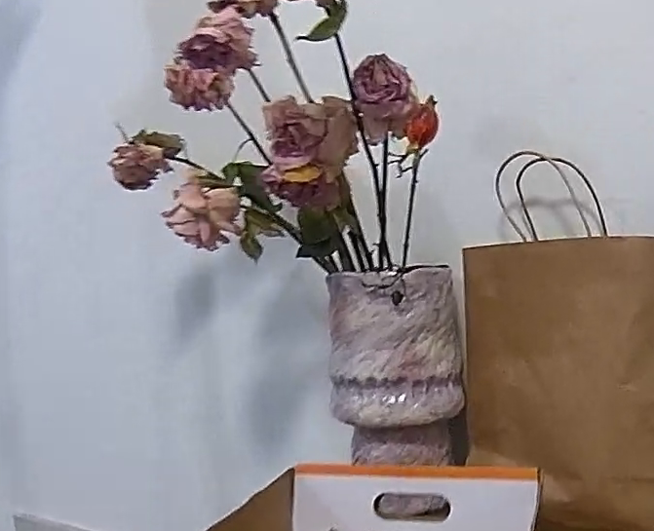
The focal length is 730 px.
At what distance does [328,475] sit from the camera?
0.63m

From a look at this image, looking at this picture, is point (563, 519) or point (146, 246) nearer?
point (563, 519)

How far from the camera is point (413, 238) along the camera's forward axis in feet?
2.60

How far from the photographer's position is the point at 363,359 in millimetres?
678

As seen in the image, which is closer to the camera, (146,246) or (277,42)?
(277,42)

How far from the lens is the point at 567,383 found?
62.8 cm

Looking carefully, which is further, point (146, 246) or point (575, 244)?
point (146, 246)

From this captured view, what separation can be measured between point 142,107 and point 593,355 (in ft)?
2.40

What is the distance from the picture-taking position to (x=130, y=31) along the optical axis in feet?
3.45

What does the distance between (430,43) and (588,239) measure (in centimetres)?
29.6

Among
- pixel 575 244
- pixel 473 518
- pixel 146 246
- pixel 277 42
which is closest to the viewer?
pixel 473 518

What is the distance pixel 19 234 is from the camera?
1222mm

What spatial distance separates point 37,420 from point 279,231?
0.75 m

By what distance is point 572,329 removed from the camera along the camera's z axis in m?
0.63

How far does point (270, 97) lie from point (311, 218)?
9.77 inches

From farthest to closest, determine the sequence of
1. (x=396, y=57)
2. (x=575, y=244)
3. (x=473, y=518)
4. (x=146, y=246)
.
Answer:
(x=146, y=246)
(x=396, y=57)
(x=575, y=244)
(x=473, y=518)

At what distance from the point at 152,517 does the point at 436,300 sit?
63.7 cm

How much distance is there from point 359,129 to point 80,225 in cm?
65.0

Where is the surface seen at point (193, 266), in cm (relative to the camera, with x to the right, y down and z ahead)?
(-18.1, -0.3, 98.1)

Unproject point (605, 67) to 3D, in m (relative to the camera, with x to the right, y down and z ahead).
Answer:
(0.265, -0.210, 0.674)

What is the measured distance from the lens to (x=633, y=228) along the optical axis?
2.169 feet

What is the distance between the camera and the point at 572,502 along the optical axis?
60.9 centimetres

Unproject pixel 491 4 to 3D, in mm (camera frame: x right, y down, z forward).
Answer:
(163, -290, 740)
